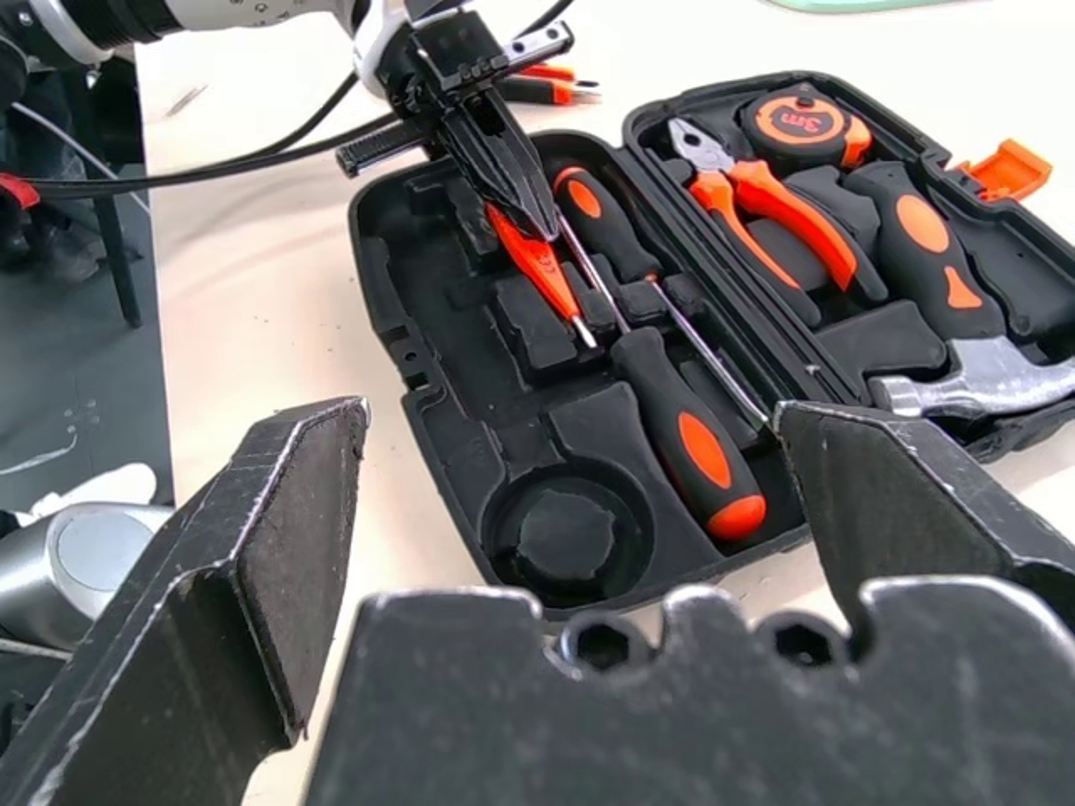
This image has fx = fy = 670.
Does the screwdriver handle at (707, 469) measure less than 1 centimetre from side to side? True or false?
False.
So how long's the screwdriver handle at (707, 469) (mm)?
90 millimetres.
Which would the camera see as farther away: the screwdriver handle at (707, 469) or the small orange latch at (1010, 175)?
The small orange latch.
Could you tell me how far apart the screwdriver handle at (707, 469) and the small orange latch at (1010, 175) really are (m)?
0.240 metres.
